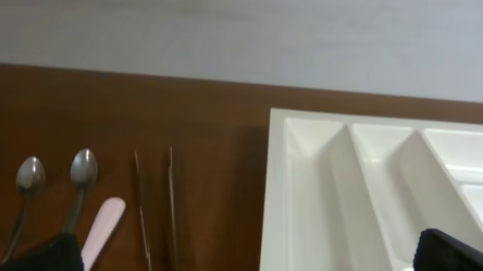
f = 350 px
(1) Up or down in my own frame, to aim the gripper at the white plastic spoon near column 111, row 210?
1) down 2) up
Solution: 1) down
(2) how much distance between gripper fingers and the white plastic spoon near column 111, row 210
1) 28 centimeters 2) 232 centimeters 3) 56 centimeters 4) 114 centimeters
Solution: 1) 28 centimeters
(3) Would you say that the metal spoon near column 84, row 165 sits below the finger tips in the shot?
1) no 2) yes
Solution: 1) no
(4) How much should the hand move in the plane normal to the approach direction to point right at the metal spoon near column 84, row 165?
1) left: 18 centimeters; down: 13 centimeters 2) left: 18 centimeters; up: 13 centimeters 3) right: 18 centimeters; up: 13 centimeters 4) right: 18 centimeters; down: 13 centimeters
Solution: 1) left: 18 centimeters; down: 13 centimeters
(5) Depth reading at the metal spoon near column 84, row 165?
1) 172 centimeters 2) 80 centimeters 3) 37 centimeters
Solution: 3) 37 centimeters
